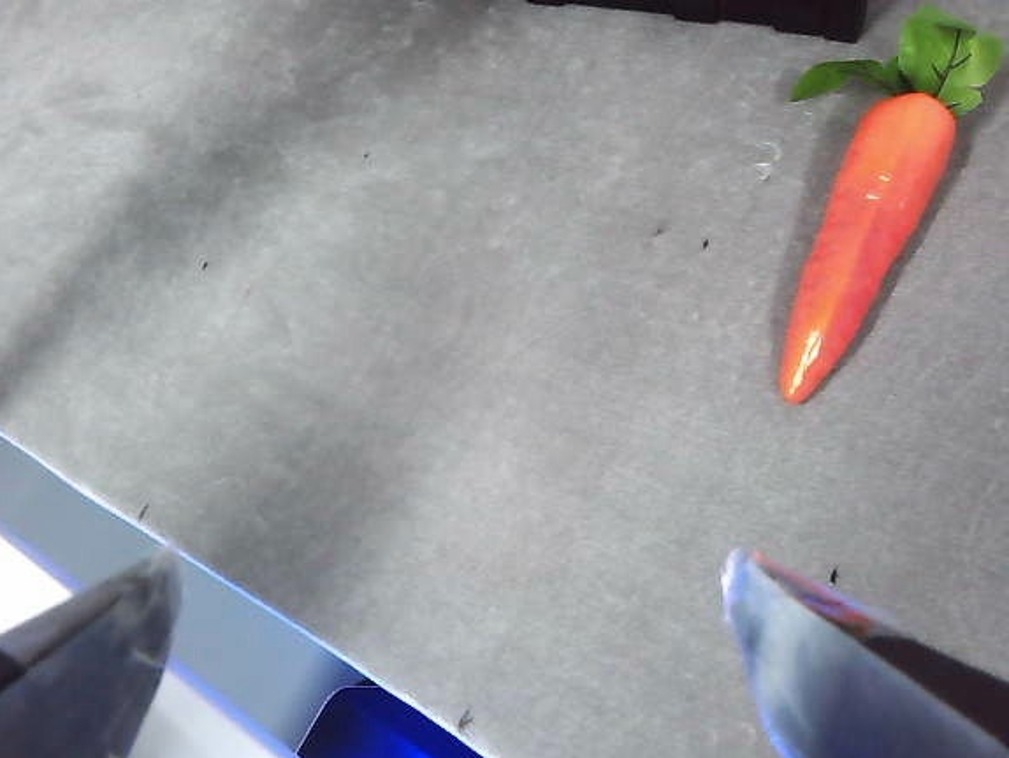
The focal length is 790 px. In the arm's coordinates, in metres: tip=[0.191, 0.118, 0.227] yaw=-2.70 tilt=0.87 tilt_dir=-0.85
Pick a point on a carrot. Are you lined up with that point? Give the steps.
Carrot: at (869, 218)
Spot straight below the gripper: (619, 713)
Error right in the image ≈ 0.121 m
Error up in the image ≈ 0.186 m
Image right, in the arm's axes = (cos(yaw), sin(yaw)) = (cos(-2.70), sin(-2.70)) = (-0.904, -0.427)
Image up, in the arm's axes = (-sin(yaw), cos(yaw)) = (0.427, -0.904)
Move = error right * image right + error up * image up = 0.121 * (-0.904, -0.427) + 0.186 * (0.427, -0.904) = (-0.030, -0.220) m
New position = tip + move = (0.191, 0.118) + (-0.030, -0.220) = (0.161, -0.102) m
Length of the move = sqrt((-0.030)^2 + (-0.220)^2) = 0.222 m
Lined up (within 0.02 m)? 0.222 >= 0.02, so no
